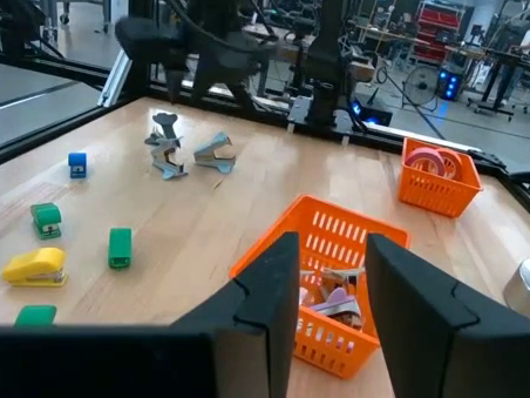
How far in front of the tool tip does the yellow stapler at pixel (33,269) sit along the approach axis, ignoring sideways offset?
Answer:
0.136 m
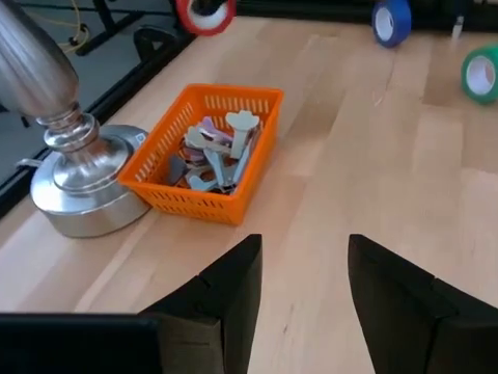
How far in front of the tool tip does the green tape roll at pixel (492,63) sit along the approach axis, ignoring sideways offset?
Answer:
0.299 m
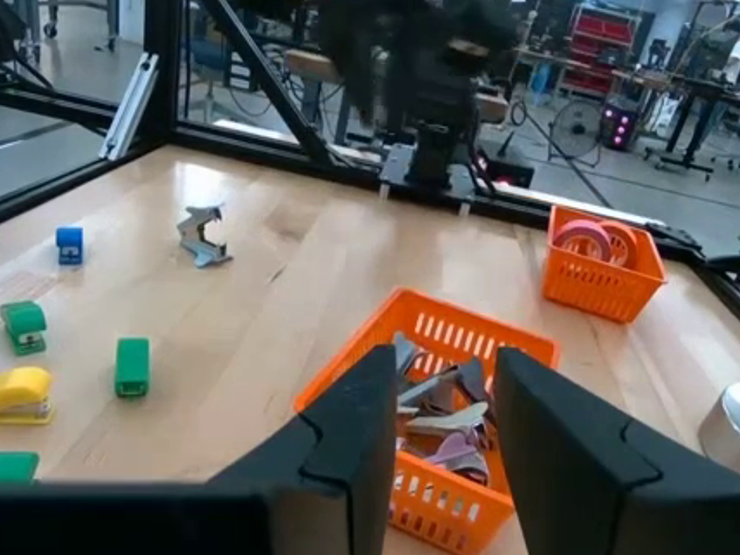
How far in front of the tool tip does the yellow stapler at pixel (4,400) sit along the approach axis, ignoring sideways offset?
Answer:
0.136 m
